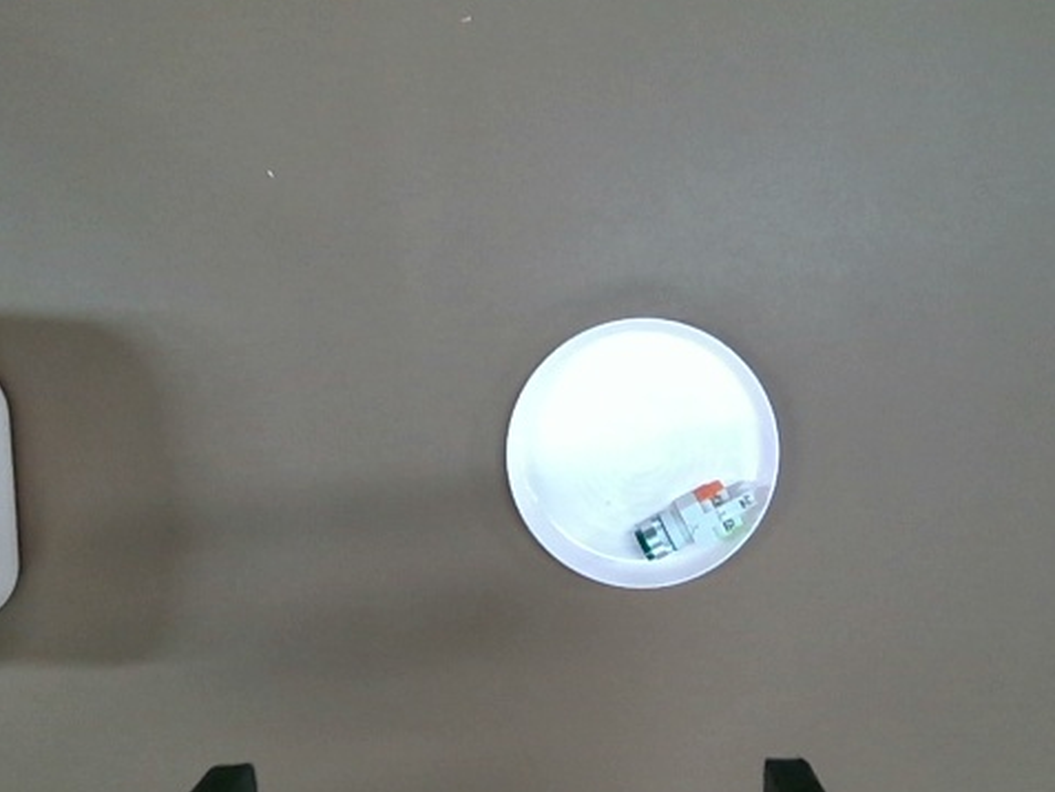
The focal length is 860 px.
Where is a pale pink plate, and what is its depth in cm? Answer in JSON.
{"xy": [609, 430], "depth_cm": 57.5}
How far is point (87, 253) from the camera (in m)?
0.588
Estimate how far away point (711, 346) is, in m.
0.558
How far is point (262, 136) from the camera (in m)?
0.572
